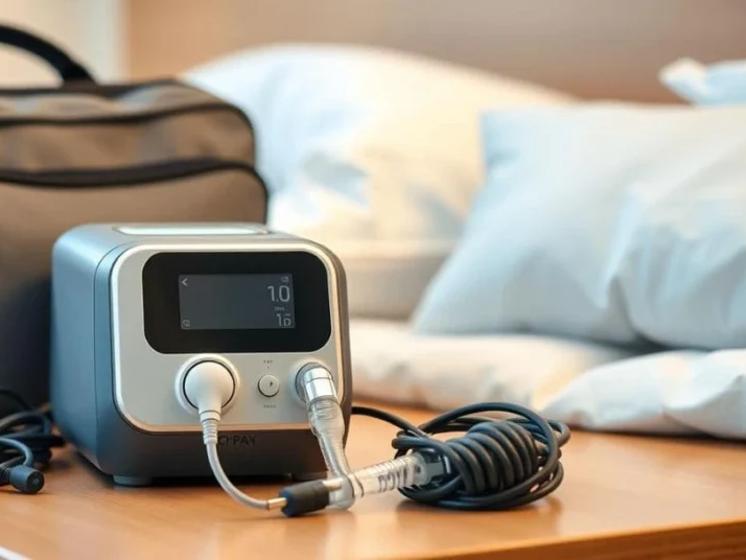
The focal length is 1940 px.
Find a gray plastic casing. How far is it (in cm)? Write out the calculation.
Position in the image: (146, 397)
Endpoints: (52, 299), (347, 425)
Size in pixels = √((347 - 52)² + (425 - 299)²) = 321 px
Real size ≈ 18.0 cm
Depth = focal length · real size / size in pixels = 1940 · 18.0 / 321 = 108.8 cm
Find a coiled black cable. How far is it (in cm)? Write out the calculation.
Position in the image: (483, 457)
Endpoints: (352, 412), (560, 463)
Size in pixels = √((560 - 352)² + (463 - 412)²) = 214 px
Real size ≈ 11.3 cm
Depth = focal length · real size / size in pixels = 1940 · 11.3 / 214 = 102.4 cm
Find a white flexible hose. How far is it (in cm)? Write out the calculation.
Position in the image: (222, 475)
Endpoints: (201, 420), (258, 509)
Size in pixels = √((258 - 201)² + (509 - 420)²) = 106 px
Real size ≈ 5.6 cm
Depth = focal length · real size / size in pixels = 1940 · 5.6 / 106 = 102.5 cm
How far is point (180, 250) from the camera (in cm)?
109.2
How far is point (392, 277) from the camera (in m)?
1.598
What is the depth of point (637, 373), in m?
1.244
